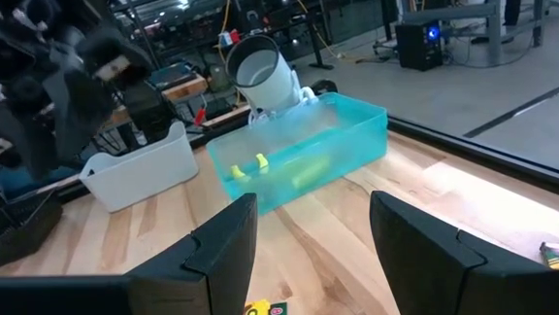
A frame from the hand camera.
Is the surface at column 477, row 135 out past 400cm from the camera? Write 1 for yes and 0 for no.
0
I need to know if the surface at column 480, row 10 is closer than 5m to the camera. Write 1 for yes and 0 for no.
1
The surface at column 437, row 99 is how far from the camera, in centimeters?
260.6
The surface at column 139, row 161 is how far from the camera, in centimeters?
55.6
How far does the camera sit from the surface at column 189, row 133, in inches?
30.2
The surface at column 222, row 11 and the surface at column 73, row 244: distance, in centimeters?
393.5
